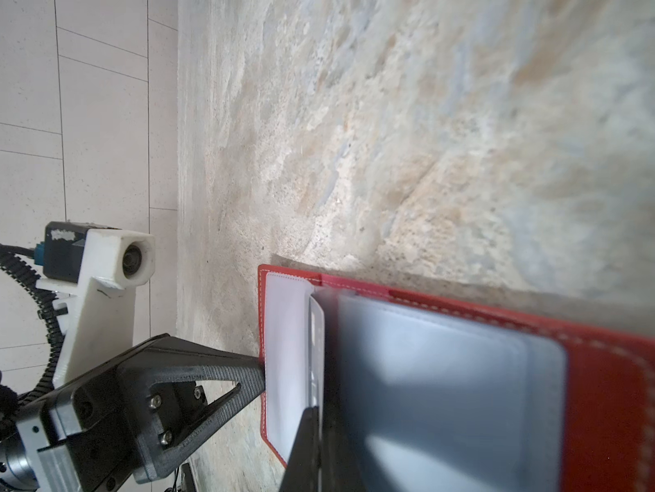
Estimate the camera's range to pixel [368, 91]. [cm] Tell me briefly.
About 10cm from the camera.

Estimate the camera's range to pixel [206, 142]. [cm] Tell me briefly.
About 32cm from the camera.

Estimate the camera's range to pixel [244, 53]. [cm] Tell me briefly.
About 22cm from the camera.

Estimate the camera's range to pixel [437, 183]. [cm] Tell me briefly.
About 8cm from the camera.

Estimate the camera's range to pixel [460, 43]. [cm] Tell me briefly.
About 8cm from the camera.

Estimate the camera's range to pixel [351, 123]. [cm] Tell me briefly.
About 11cm from the camera.

